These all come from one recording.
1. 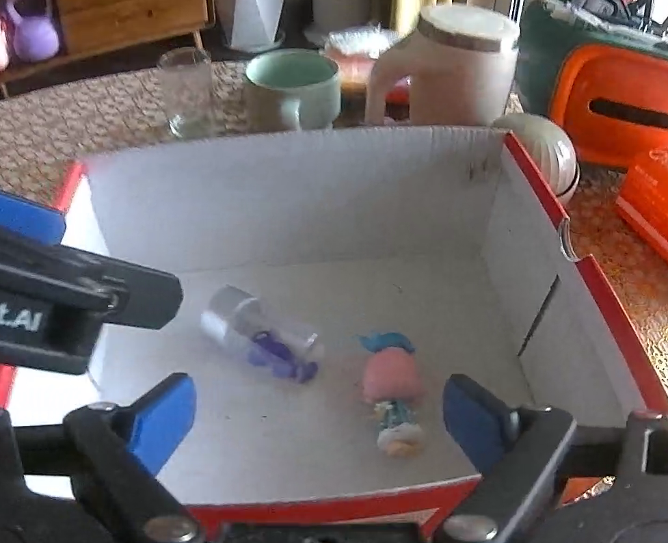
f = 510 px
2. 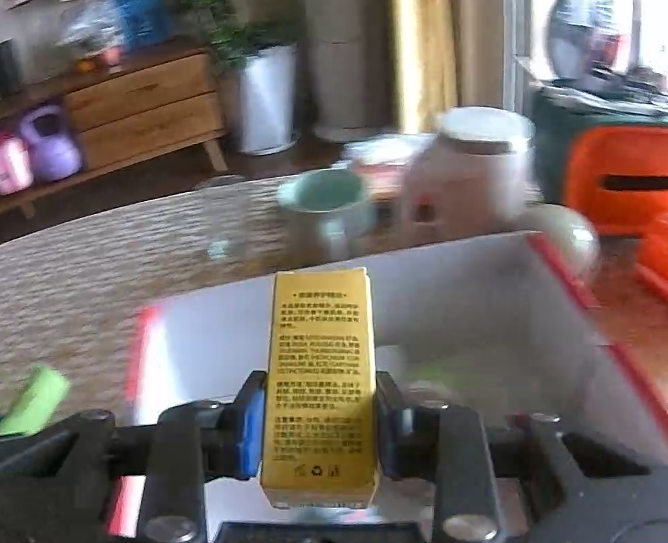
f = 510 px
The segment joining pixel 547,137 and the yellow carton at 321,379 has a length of four hundred sixteen millimetres.
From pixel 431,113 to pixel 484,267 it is one thousand four hundred twenty-six millimetres.
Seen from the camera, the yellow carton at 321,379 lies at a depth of one hundred twenty-seven millimetres.
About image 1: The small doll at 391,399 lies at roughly two hundred sixty-six millimetres from the camera.
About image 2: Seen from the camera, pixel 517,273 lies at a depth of three hundred forty-nine millimetres.
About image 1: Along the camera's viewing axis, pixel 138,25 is one thousand four hundred forty-six millimetres out.
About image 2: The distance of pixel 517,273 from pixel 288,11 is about one thousand six hundred ninety-four millimetres.
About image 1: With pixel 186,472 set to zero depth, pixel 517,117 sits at one hundred nineteen millimetres.
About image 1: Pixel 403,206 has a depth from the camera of three hundred thirty-three millimetres.
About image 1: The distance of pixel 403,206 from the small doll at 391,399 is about one hundred thirty millimetres.
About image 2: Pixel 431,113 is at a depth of one thousand six hundred forty-eight millimetres.
